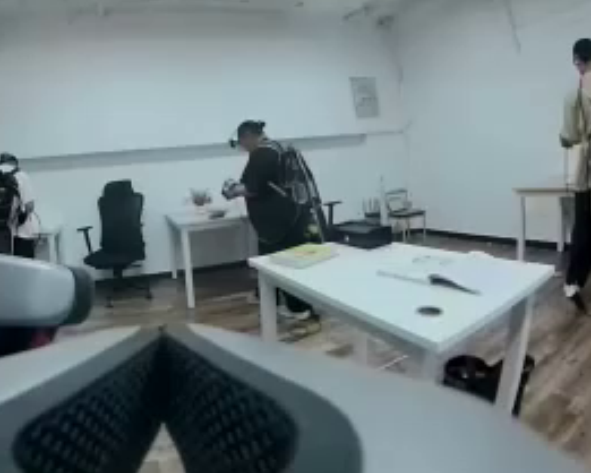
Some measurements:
> Of the two, the table near 458,299 and the yellow book near 306,254, which one is farther back?
A) the table
B) the yellow book
B
> Need depth of the spot at pixel 392,91 from the camera.
A) 15.7 ft
B) 25.6 ft
C) 68.1 ft
D) 41.8 ft
A
> Tell me if the spot at pixel 37,96 is farther away than the spot at pixel 367,229.
A) No
B) Yes
B
> distance from camera to the spot at pixel 442,220?
A) 15.6 ft
B) 9.4 ft
A
> Give the depth of the spot at pixel 424,229 relative to the camera.
A) 15.3 ft
B) 8.0 ft
A
> hey which is further back, the spot at pixel 159,37 or the spot at pixel 438,125
A) the spot at pixel 159,37
B) the spot at pixel 438,125
B
